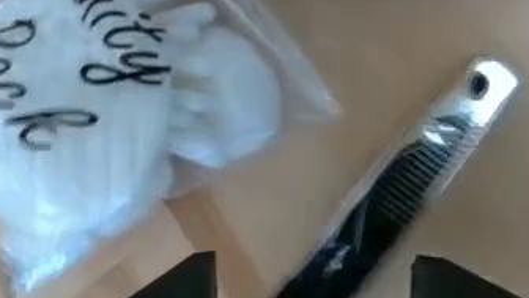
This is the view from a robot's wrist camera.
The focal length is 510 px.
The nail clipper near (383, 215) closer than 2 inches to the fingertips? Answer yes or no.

Yes.

